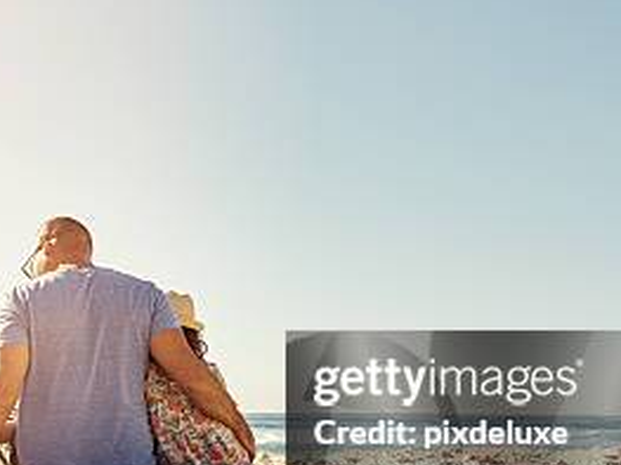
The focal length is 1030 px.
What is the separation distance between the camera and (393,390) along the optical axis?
10.2 meters

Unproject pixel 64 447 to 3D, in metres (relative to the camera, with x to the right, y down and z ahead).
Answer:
(-1.16, 1.03, 4.76)

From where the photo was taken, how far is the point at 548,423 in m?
25.4

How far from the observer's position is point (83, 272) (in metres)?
4.84

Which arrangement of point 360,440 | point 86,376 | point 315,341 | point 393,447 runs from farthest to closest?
1. point 360,440
2. point 393,447
3. point 315,341
4. point 86,376

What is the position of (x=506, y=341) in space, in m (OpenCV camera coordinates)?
(2.38, 1.35, 13.13)

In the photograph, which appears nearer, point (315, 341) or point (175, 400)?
point (175, 400)

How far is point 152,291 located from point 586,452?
1111 centimetres

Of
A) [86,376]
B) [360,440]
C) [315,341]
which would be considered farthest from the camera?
[360,440]

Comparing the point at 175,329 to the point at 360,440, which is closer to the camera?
the point at 175,329

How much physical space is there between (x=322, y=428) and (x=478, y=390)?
5.52m

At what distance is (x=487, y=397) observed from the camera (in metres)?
13.9

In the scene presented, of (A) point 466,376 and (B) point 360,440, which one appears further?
(B) point 360,440

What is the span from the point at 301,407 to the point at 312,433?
12021 millimetres

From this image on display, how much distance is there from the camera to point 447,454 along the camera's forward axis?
1263 cm

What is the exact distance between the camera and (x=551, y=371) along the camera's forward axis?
1523cm

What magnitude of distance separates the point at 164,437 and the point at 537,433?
16.6m

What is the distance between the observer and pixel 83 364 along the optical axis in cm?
476

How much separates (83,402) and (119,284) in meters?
0.59

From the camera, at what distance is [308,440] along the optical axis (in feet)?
66.0

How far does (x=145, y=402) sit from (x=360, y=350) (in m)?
5.56

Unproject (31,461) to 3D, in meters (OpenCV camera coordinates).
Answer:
(-1.34, 1.11, 4.81)

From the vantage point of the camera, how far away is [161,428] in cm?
493
